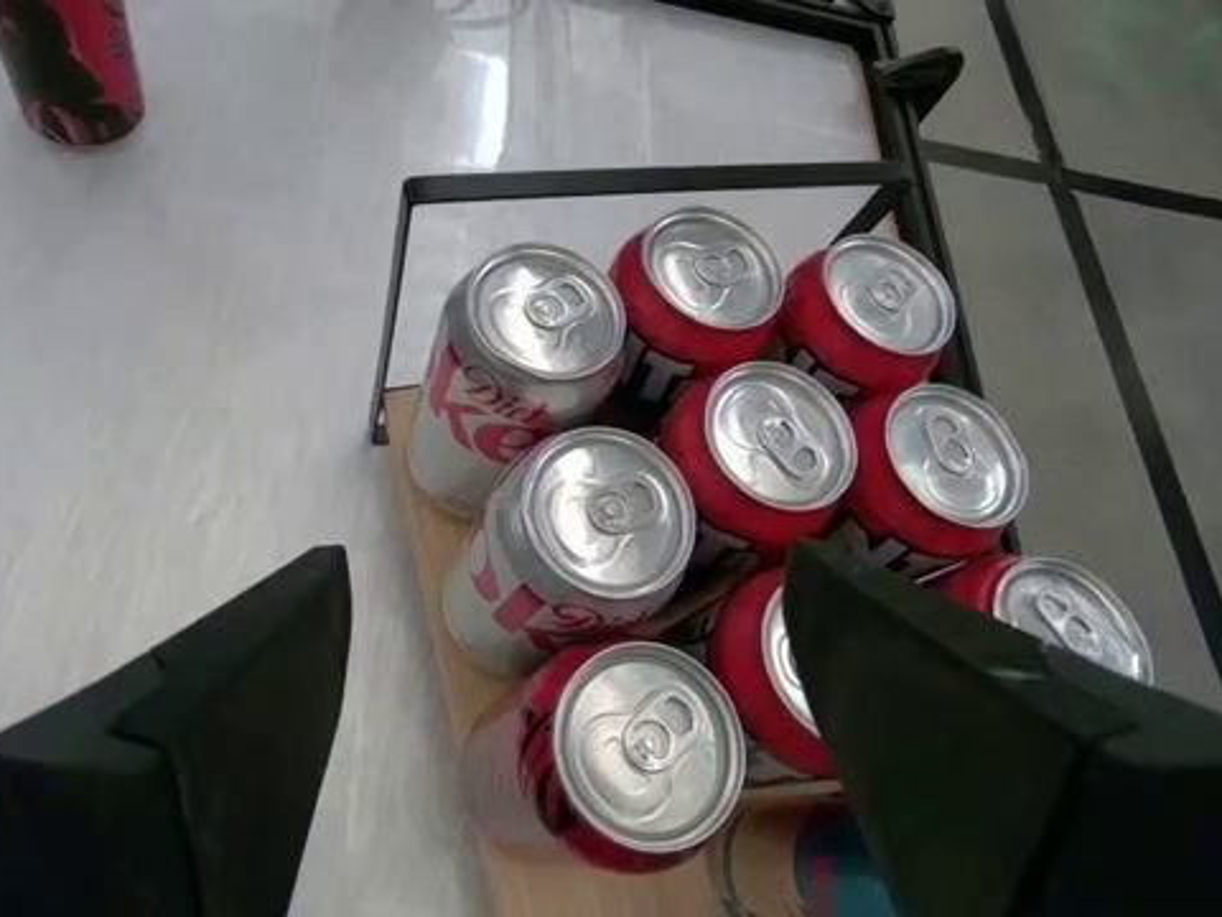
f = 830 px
[INFO] the red coke zero can at <866, 317> width estimate (cm): 6.4
